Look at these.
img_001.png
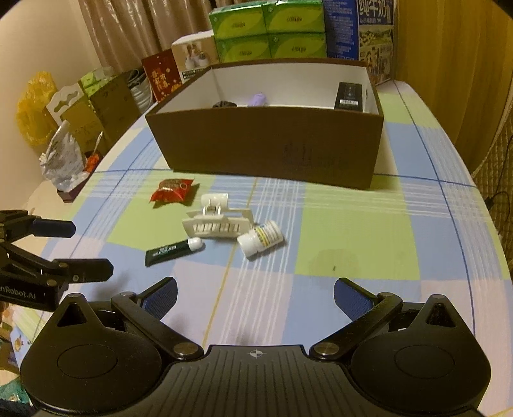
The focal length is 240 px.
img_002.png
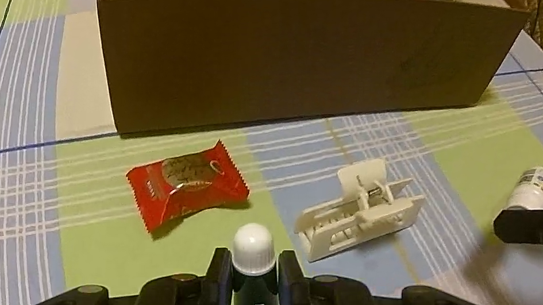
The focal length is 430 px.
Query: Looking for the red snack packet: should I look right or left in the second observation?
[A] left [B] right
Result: A
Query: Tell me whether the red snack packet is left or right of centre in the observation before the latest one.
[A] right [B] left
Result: B
